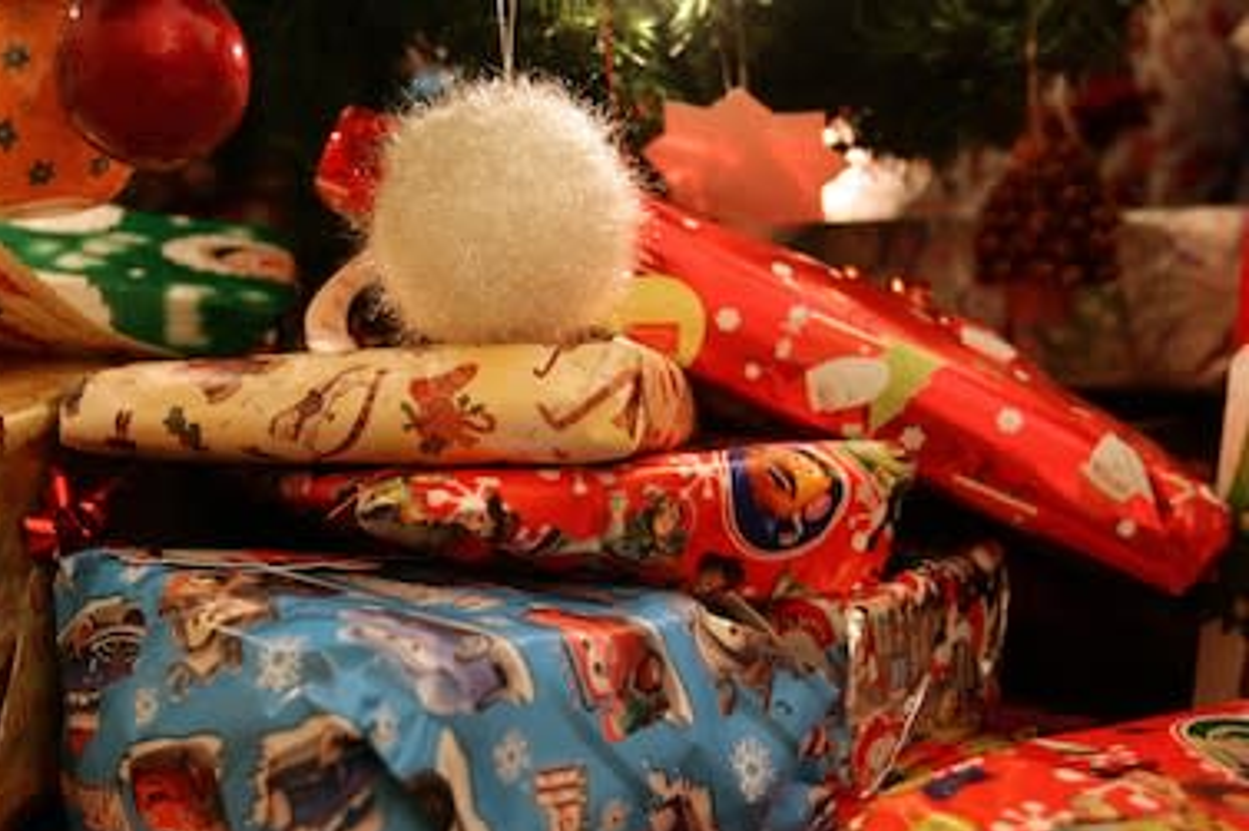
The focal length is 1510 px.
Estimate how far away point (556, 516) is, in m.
0.62
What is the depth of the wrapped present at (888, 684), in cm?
71.8
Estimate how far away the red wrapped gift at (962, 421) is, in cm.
74.2
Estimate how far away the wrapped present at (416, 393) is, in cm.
61.9
